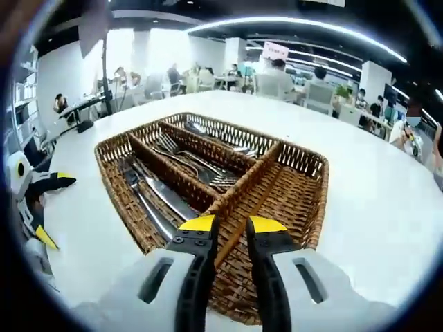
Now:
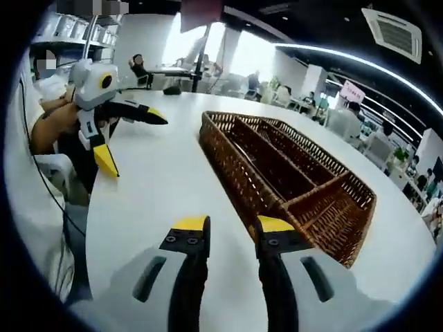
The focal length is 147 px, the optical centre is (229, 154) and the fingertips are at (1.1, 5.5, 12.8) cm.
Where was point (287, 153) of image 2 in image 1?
[195, 149]
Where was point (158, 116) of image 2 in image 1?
[66, 177]
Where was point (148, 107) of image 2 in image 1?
[57, 172]
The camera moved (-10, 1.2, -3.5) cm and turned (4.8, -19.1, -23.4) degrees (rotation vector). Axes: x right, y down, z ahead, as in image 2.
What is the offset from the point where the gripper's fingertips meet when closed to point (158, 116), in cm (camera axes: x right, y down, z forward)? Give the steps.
Same point in image 1: (66, 177)
Lens distortion: too large to triangulate
Depth ≈ 24.9 cm
Right of the camera ≈ -13.3 cm
Down from the camera ≈ -7.2 cm
Offset = (right, down, depth) - fingertips = (-13.3, -7.2, 24.9) - (1.1, 5.5, 12.8) = (-14.4, -12.7, 12.1) cm
Between the fingers? no
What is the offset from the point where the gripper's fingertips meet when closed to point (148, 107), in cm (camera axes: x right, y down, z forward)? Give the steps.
Same point in image 1: (57, 172)
Lens distortion: too large to triangulate
Depth ≈ 24.1 cm
Right of the camera ≈ -15.4 cm
Down from the camera ≈ -9.1 cm
Offset = (right, down, depth) - fingertips = (-15.4, -9.1, 24.1) - (1.1, 5.5, 12.8) = (-16.5, -14.6, 11.3) cm
Between the fingers? no
